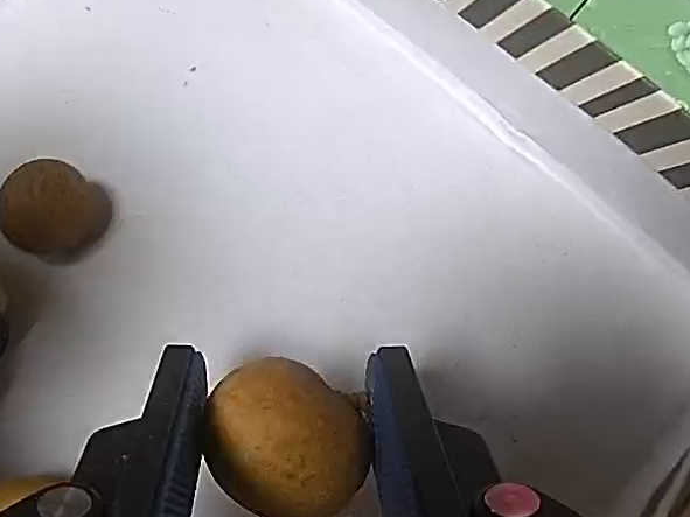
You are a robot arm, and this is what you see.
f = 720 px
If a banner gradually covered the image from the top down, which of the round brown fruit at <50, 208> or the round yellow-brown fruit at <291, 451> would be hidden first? The round brown fruit.
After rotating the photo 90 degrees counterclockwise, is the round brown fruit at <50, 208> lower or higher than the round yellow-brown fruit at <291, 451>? Lower.
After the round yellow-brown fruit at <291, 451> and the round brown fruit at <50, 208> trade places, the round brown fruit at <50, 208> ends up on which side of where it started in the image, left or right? Right.
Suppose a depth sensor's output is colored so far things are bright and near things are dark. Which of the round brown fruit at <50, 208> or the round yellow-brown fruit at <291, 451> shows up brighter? The round brown fruit.
